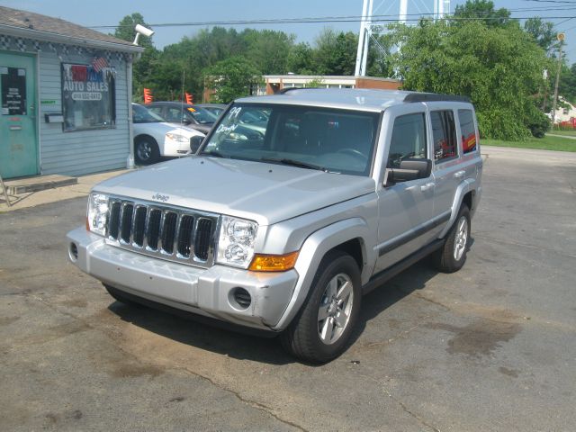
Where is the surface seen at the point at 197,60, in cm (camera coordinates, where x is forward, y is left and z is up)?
(6756, 973, 1670)

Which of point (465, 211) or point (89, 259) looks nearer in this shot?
point (89, 259)

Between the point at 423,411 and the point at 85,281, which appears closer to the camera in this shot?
the point at 423,411

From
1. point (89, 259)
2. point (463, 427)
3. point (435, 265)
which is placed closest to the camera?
point (463, 427)

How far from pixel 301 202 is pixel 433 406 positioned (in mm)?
1585

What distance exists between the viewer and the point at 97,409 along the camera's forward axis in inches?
148

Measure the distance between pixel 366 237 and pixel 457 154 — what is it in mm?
2640

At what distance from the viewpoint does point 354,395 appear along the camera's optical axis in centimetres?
416

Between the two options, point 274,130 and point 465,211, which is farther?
point 465,211

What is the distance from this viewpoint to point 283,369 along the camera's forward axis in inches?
177

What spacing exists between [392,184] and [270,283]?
5.77 ft

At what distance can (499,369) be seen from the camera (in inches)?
186

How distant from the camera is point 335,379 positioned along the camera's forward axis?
439 cm

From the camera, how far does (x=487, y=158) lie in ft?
74.1

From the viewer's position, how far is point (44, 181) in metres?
10.9

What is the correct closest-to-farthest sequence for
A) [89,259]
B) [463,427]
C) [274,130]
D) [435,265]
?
[463,427] → [89,259] → [274,130] → [435,265]

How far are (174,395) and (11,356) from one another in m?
1.30

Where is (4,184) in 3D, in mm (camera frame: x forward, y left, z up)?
(10453, 4711, 532)

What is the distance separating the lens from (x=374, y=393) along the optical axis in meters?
4.20

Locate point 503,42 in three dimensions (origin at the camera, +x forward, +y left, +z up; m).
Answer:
(32.12, -11.03, 8.86)

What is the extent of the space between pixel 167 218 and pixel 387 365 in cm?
195

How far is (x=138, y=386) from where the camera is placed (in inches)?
161

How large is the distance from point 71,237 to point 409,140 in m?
3.05
